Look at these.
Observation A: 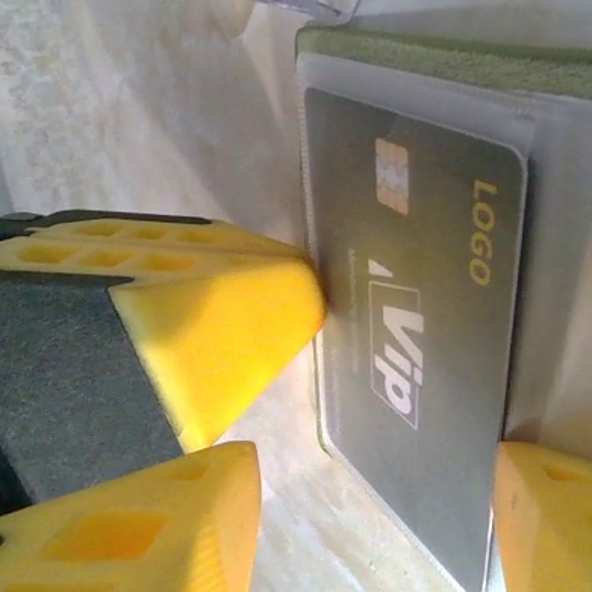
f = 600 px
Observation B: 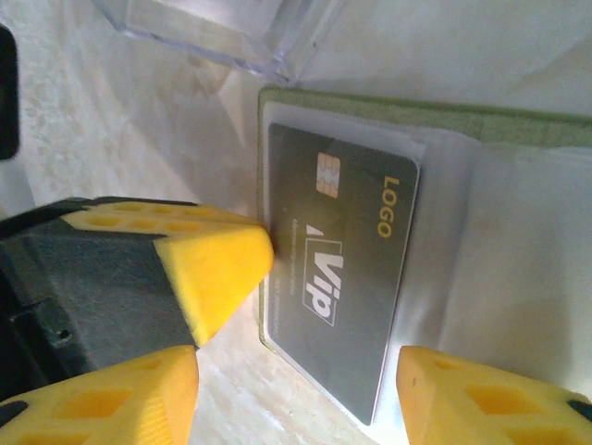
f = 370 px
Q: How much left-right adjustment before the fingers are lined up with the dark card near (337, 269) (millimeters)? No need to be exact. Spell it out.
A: Right by eleven millimetres
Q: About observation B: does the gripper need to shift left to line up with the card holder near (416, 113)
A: No
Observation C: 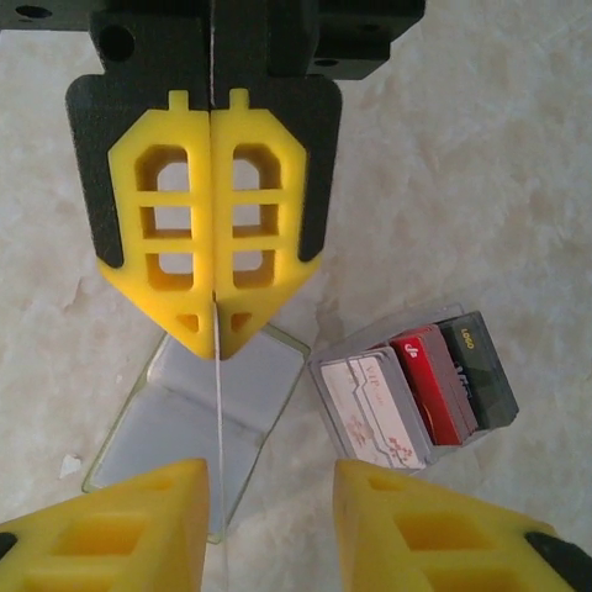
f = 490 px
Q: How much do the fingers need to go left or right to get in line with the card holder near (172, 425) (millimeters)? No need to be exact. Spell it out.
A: Left by sixty-eight millimetres
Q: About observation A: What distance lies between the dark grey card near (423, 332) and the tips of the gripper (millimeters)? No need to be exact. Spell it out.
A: Twenty-three millimetres
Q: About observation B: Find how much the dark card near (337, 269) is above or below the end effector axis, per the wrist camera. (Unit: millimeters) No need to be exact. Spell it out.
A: Up by sixteen millimetres
